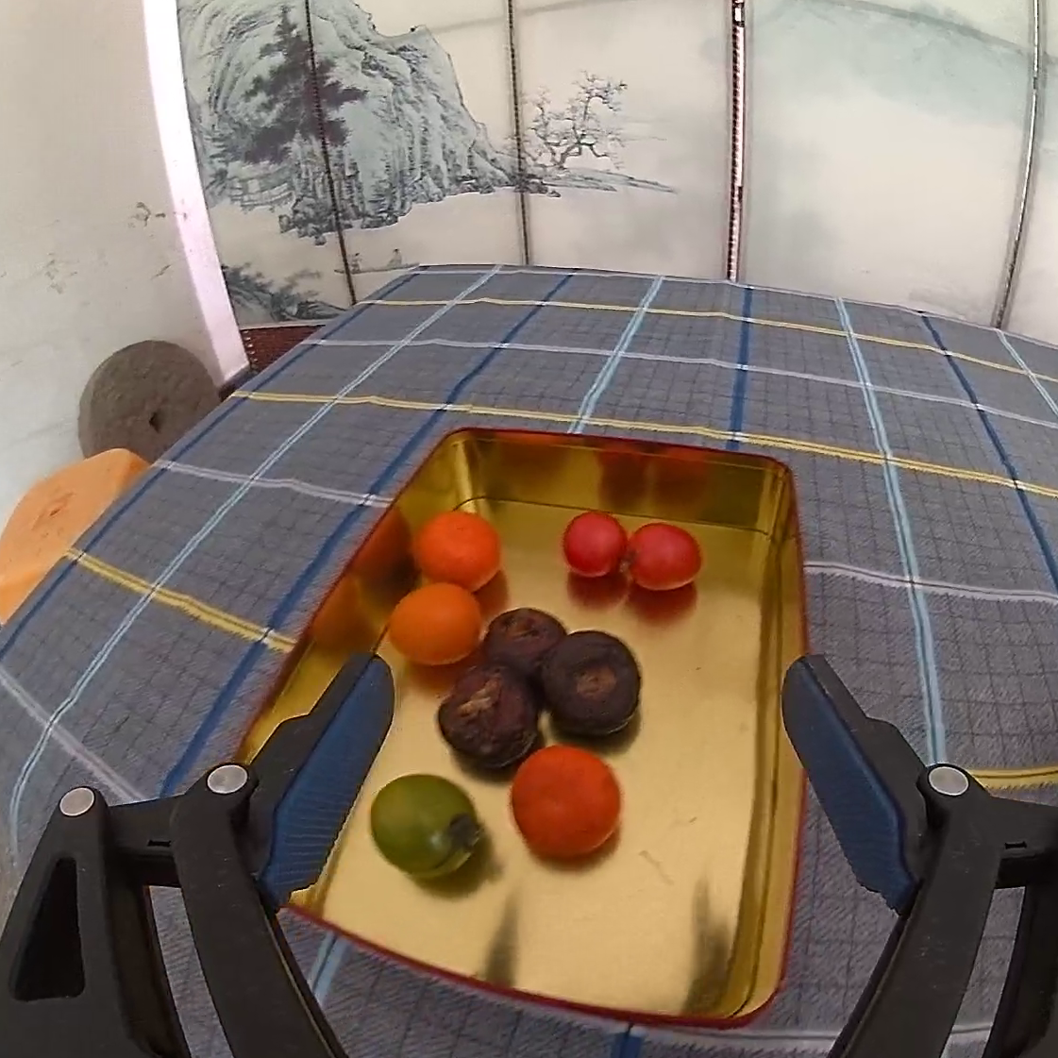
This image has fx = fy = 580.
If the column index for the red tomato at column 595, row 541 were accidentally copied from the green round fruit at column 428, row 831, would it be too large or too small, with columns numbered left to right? Too small
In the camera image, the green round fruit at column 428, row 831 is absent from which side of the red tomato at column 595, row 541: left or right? Right
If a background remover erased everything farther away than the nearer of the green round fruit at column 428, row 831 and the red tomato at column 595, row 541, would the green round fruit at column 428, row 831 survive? Yes
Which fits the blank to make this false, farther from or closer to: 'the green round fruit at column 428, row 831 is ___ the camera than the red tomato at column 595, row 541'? Farther from
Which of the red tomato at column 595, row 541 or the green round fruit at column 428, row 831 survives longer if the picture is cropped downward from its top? The green round fruit
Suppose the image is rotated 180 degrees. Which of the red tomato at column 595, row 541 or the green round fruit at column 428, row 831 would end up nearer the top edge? The green round fruit
